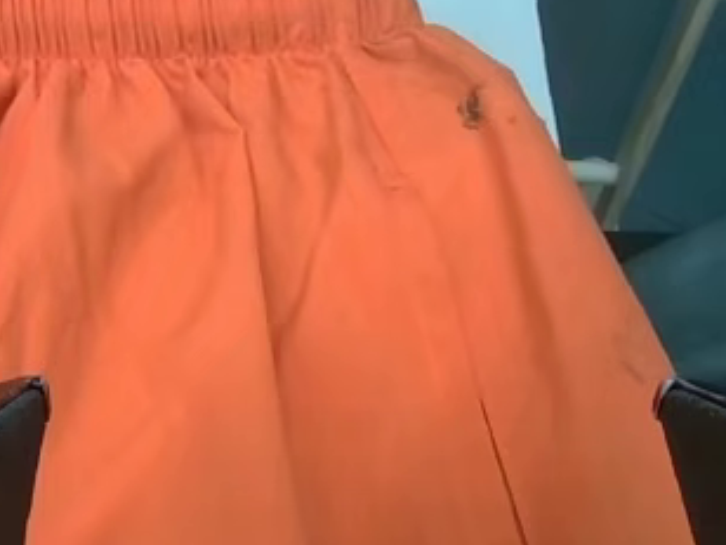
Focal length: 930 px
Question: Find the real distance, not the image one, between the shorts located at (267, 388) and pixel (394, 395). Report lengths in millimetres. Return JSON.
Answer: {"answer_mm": 24}

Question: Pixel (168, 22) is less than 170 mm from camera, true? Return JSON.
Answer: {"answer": false}

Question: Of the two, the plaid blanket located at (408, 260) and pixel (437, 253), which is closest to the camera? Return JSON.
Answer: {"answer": null}

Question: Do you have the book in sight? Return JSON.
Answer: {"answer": false}

